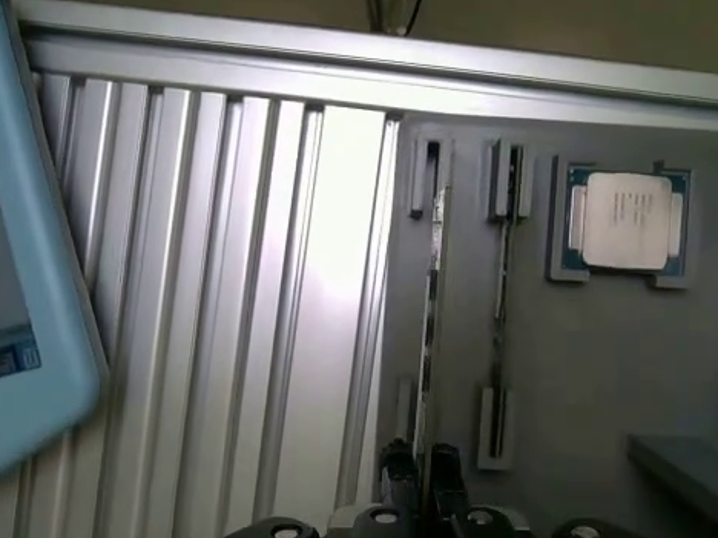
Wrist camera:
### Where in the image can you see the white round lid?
This photo doesn't show any white round lid.

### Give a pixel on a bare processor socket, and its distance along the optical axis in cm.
There isn't a bare processor socket in this view.

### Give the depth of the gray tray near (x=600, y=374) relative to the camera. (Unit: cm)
27.4 cm.

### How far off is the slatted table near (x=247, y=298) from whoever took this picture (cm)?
Its depth is about 29.7 cm.

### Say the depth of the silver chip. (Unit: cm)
Approximately 26.3 cm.

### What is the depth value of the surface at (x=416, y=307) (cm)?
28.0 cm from the camera.

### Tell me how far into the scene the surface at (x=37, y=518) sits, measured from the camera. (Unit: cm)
It's about 29.6 cm away.

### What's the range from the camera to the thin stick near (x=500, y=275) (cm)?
Looks like 27.4 cm.

